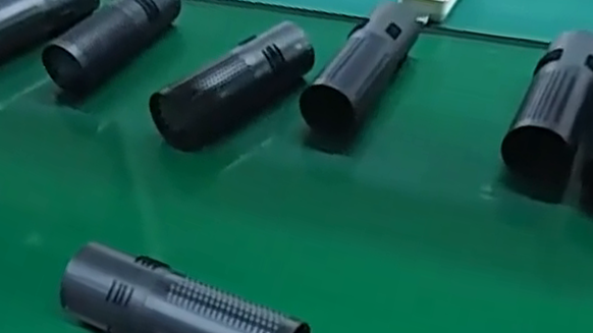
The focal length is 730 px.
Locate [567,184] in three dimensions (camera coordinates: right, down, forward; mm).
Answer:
(228, 16, 626)

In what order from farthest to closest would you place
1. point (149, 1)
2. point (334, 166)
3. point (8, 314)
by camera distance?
point (8, 314)
point (149, 1)
point (334, 166)

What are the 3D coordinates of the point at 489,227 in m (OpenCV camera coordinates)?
(0.168, 0.054, 0.642)

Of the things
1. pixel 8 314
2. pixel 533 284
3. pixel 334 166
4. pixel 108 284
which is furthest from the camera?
pixel 8 314

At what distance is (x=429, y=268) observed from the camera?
2.162 ft

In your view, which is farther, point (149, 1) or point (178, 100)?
point (149, 1)

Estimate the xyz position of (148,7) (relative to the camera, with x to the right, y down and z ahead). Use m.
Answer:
(-0.158, -0.169, 0.783)

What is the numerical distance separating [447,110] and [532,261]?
166 millimetres

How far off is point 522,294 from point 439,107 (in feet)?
0.638

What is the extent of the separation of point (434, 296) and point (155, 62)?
0.408 m

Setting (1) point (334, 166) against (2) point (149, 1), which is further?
(2) point (149, 1)

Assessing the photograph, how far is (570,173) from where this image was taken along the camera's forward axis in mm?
625

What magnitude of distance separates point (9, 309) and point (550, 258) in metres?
0.827

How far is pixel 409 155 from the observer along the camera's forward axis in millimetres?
686

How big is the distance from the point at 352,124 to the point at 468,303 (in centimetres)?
18.9

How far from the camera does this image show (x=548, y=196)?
630mm

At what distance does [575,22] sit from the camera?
1.532 metres

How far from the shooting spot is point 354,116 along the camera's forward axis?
0.650 m

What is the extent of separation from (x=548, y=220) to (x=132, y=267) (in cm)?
35.5

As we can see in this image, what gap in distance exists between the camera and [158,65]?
2.741ft

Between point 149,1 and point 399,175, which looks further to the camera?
point 149,1

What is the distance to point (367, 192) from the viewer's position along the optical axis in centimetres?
68.5

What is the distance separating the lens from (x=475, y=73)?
0.723 m
